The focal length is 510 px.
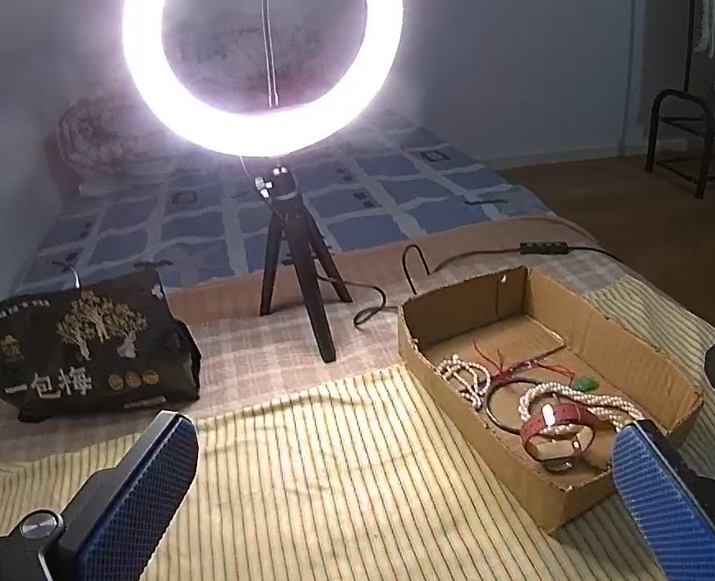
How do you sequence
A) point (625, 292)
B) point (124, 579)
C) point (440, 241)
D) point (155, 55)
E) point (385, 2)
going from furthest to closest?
point (440, 241)
point (625, 292)
point (385, 2)
point (155, 55)
point (124, 579)

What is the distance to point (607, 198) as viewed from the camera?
1688 mm

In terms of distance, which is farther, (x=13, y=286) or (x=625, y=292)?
(x=13, y=286)

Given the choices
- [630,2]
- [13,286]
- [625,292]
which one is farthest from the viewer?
[630,2]

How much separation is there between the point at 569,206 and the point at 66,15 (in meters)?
1.772

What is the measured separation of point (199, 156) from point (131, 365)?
0.853 meters

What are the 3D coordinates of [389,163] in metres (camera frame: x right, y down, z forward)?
(0.073, -0.296, 1.155)

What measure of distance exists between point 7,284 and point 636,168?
2.273 m

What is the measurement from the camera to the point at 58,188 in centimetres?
111.1

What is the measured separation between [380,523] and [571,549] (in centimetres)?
14.5

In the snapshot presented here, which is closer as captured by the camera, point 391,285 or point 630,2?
point 391,285

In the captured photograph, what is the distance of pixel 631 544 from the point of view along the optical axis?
30.3cm

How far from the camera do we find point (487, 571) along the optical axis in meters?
0.311

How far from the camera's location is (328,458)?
42.2cm

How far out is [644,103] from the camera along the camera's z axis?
78.44 inches

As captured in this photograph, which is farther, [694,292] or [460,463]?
[694,292]

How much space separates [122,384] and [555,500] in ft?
1.326

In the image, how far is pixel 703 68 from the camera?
1.728 meters

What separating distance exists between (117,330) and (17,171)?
72.6cm

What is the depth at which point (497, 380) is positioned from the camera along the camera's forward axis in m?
0.469

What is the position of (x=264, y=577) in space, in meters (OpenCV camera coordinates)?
(-0.071, 0.208, 0.324)

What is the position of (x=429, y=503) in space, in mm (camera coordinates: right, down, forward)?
(53, 166, 368)

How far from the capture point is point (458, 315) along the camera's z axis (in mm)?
532
